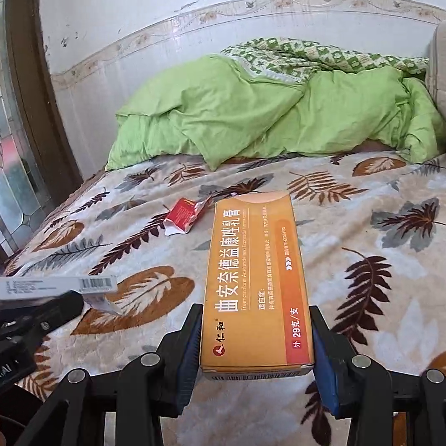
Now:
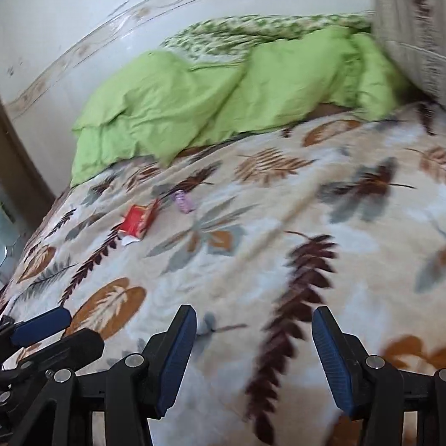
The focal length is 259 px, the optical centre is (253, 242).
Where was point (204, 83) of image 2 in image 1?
[264, 97]
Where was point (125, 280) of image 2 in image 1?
[169, 269]
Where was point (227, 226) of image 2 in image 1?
hidden
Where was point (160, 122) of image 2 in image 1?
[214, 125]
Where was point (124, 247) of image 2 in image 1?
[168, 237]
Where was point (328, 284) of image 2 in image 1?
[386, 299]
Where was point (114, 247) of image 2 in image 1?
[156, 235]
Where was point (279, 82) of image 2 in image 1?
[334, 111]
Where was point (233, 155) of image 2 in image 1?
[284, 171]
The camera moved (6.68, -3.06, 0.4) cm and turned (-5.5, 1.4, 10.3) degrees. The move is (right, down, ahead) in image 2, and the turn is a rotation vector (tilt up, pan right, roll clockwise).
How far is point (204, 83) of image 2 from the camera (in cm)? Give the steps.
Same point in image 1: (264, 97)
Lens distortion: too large to triangulate
Estimated depth ≈ 58.0 cm
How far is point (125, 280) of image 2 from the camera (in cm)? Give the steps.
Same point in image 1: (169, 269)
Lens distortion: too large to triangulate
Estimated depth ≈ 34.4 cm
